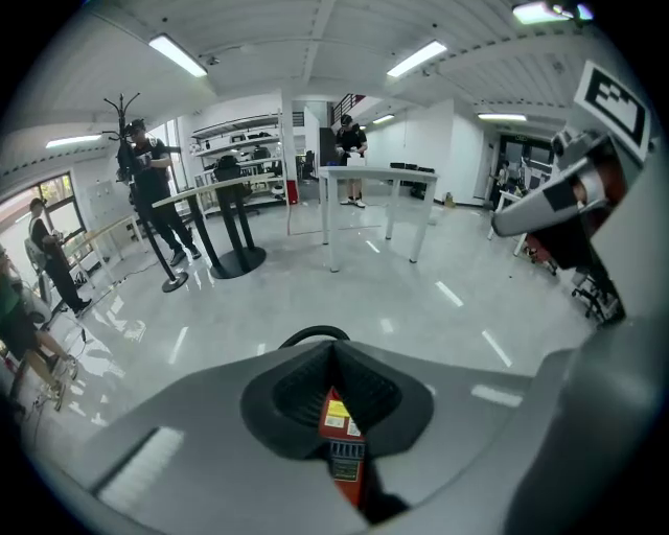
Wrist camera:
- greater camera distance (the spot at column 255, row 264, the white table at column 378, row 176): spot at column 255, row 264
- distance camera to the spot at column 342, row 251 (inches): 54.4
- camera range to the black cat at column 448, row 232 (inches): not found
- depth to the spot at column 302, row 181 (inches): 174.6
